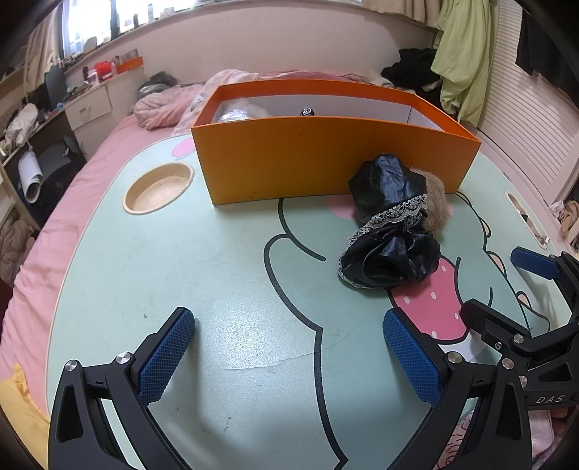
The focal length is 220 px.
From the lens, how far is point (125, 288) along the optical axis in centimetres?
12.0

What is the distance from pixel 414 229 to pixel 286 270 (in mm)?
82

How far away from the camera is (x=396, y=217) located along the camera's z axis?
4.64 inches

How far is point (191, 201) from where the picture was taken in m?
0.174

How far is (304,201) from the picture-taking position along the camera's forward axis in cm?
17.2

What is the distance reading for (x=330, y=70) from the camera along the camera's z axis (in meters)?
1.039

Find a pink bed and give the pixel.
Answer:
[72,203]

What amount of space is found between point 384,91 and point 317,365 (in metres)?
0.277

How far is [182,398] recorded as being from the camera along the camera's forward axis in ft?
0.281

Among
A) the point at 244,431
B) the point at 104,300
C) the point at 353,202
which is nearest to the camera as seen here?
the point at 244,431

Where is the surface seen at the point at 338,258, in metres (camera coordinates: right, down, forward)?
(0.029, 0.008, 0.141)

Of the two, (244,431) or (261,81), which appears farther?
(261,81)

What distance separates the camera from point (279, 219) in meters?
0.160

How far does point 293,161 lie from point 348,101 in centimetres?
14.1

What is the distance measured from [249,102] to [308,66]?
126.1 cm

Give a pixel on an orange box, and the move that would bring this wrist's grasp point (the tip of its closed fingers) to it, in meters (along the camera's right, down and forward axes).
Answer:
[326, 159], offset (0.023, -0.093, 0.013)

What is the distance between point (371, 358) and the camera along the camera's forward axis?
0.336ft

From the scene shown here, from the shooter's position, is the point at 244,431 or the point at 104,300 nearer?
the point at 244,431

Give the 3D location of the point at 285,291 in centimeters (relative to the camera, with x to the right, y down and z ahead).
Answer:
(-0.4, 2.7, 12.7)

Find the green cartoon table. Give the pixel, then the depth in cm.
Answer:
(224, 275), 13.3 cm
